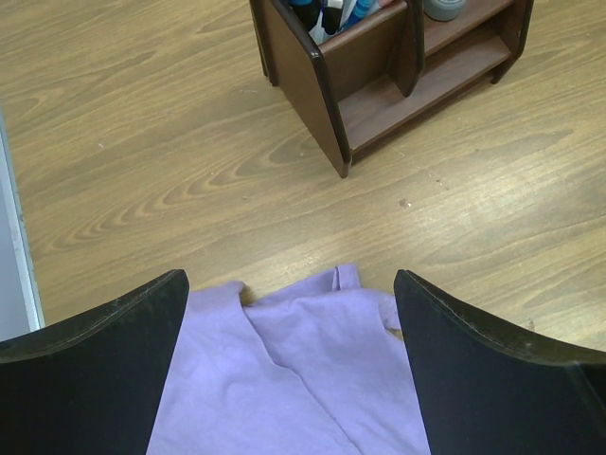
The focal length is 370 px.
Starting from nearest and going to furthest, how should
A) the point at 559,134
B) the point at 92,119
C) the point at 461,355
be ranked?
the point at 461,355, the point at 559,134, the point at 92,119

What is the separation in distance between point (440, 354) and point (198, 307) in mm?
256

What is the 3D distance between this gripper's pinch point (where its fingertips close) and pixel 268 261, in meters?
0.20

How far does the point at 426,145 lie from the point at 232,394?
11.31 inches

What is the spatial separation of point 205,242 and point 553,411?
32.7 centimetres

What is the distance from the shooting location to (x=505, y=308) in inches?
12.79

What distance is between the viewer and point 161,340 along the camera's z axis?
125 millimetres

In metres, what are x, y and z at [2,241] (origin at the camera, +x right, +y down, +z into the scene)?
(-0.320, 0.010, 0.387)

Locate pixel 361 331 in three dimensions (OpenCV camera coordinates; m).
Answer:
(0.044, 0.078, 0.290)

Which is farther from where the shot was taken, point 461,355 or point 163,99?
point 163,99

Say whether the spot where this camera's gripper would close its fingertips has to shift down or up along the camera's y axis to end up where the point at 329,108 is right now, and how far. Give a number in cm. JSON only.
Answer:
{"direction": "up", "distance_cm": 10.9}

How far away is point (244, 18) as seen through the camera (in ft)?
1.30

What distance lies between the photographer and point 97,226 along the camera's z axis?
1.196ft

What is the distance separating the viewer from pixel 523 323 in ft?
1.05

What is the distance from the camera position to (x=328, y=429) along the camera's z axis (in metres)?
0.30

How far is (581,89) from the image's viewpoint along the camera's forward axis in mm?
357

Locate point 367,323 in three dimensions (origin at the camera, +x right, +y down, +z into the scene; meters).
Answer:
(0.048, 0.071, 0.287)

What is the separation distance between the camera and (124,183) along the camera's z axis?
1.217ft

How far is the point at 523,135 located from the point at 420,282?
0.999ft

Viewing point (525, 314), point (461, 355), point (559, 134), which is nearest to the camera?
point (461, 355)

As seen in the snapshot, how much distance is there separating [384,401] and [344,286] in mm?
100

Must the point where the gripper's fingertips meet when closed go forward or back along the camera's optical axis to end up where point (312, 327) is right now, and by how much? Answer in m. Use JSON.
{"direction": "forward", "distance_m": 0.159}

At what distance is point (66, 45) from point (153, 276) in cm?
28.0

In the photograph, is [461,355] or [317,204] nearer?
[461,355]

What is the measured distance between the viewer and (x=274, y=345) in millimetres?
313

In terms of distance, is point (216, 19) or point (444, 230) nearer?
point (444, 230)

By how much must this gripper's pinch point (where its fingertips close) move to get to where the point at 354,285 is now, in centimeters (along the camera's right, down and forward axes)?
(4.8, 2.7, 16.4)
